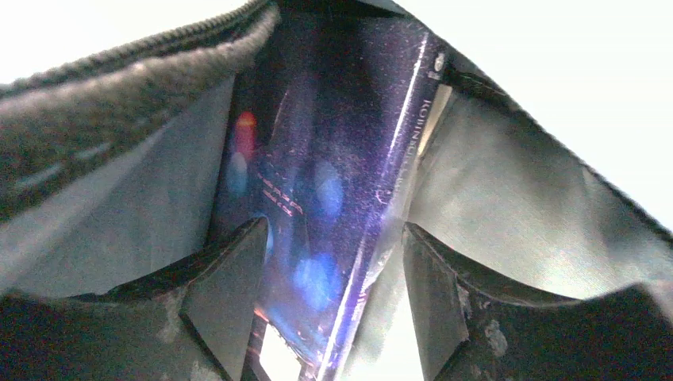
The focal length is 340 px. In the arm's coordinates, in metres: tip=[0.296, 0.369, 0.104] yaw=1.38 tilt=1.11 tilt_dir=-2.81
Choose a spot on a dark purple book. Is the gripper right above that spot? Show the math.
Dark purple book: pixel (335, 93)
Where the gripper would land: (340, 229)
Offset right in the image ≈ 0.001 m
Offset up in the image ≈ 0.059 m
Image right, in the arm's axes = (cos(yaw), sin(yaw)) = (cos(1.38), sin(1.38)) = (0.190, 0.982)
Image up, in the arm's axes = (-sin(yaw), cos(yaw)) = (-0.982, 0.190)
Move = offset right · image right + offset up · image up = 0.001 · (0.190, 0.982) + 0.059 · (-0.982, 0.190) = (-0.058, 0.012) m
Goal = tip + move = (0.296, 0.369) + (-0.058, 0.012) = (0.238, 0.381) m
Length of the move = √((-0.058)² + 0.012²) = 0.059 m
Lined up (within 0.02 m)? 0.059 ≥ 0.02, so no
